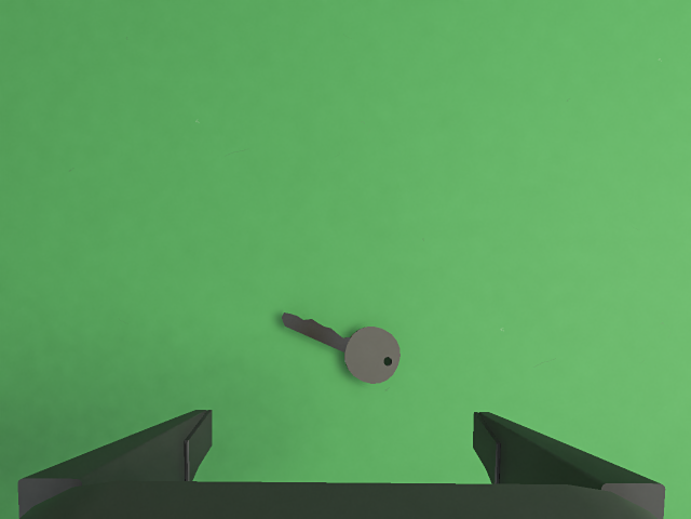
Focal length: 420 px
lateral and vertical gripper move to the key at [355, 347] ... 0.2 in to the right / 0.3 in up
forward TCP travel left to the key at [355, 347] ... 2.4 in
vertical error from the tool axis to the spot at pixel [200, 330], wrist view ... 0.7 in up
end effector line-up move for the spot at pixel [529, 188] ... 3.8 in to the right / 3.3 in up
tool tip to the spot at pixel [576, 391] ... 5.2 in
